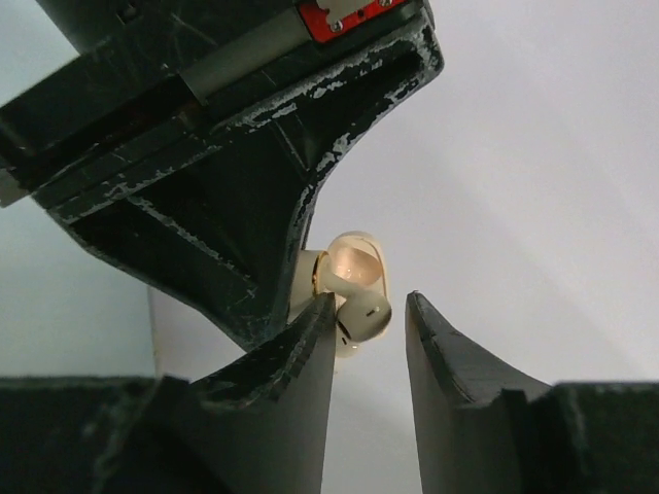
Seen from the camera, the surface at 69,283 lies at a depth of 0.51 m.
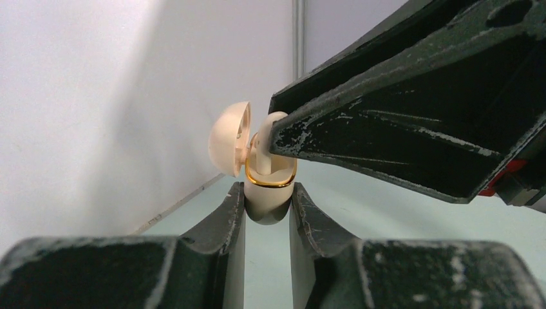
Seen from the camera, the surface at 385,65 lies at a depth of 0.09 m.
